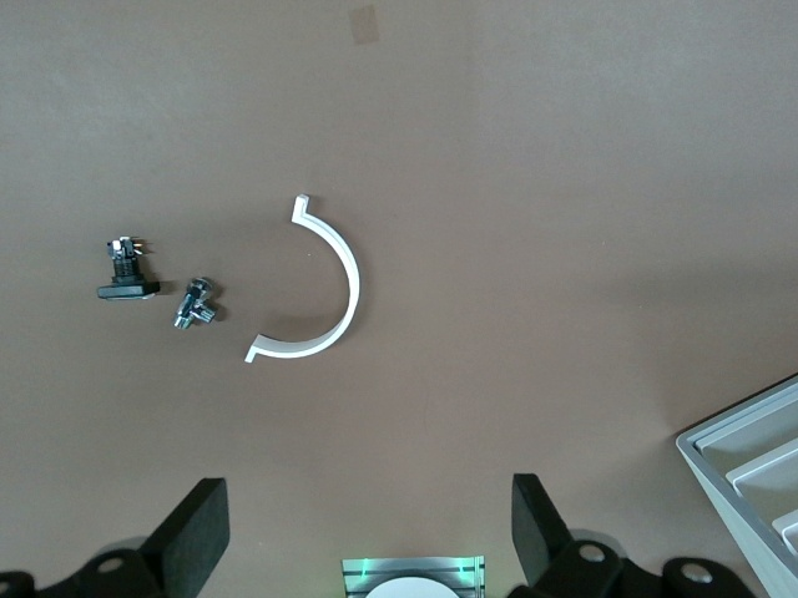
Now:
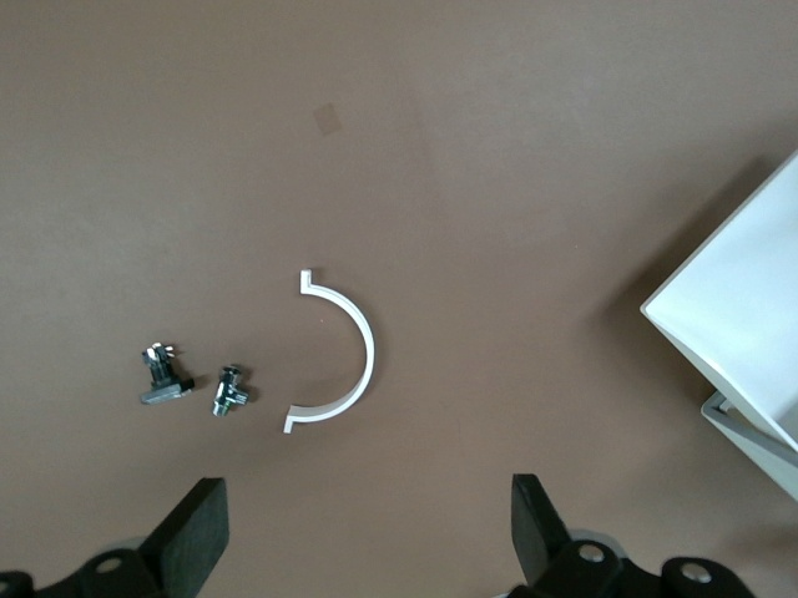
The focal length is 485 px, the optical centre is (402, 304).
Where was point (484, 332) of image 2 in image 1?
[479, 308]
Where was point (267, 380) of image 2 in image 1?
[238, 302]
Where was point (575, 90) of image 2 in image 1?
[660, 62]
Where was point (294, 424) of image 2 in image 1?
[258, 355]
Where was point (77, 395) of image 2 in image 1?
[32, 270]
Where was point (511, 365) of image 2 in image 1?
[498, 349]
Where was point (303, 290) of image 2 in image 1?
[295, 219]
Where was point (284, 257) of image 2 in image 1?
[282, 175]
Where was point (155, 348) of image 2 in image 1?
[122, 241]
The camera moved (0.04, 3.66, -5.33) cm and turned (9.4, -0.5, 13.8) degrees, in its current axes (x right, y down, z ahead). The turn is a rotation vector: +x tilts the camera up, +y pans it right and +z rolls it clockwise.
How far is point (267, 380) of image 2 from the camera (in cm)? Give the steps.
Match in image 1: (238, 302)
Lens distortion: small
Without the rotation = (238, 302) rotated by (-9.4, 0.5, -13.8) degrees = (254, 421)
Shift in y = 421 - 380 = 41 px
Pixels from centre = 421 - 304 = 117 px
Depth = (focal length × move down - pixels from centre × move ahead) / shift = (485 × 3.66 - 117 × (-5.33)) / 41 = (1775.1 - (-623.61)) / 41 = 2398.71 / 41 = 58.5 cm
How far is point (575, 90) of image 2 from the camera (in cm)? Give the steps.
Match in image 1: (660, 62)
Lens distortion: small
Without the rotation = (660, 62) rotated by (-9.4, 0.5, -13.8) degrees = (595, 103)
Shift in x = 595 - 575 = 20 px
Pixels from centre = 595 - 402 = 193 px
Depth = (focal length × move right - pixels from centre × move ahead) / shift = (485 × 0.04 - 193 × (-5.33)) / 20 = (19.4 - (-1028.69)) / 20 = 1048.09 / 20 = 52.4 cm
